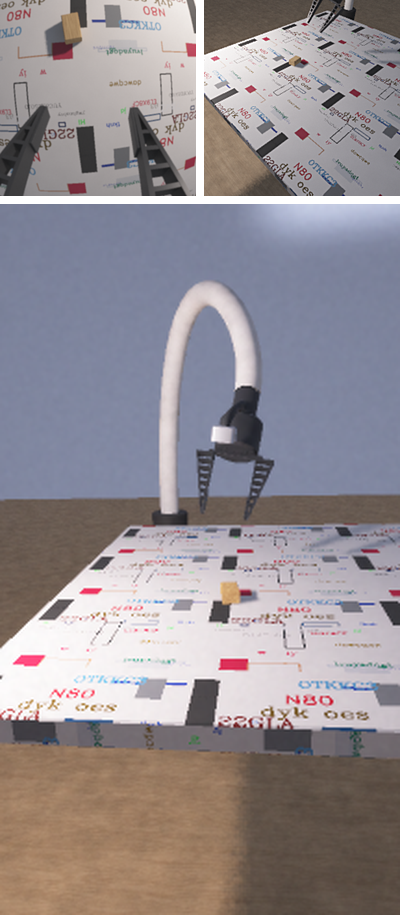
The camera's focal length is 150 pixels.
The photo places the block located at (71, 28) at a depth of nineteen centimetres.
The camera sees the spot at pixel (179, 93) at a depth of twenty-four centimetres.
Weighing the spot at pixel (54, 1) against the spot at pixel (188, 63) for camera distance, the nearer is the spot at pixel (54, 1).
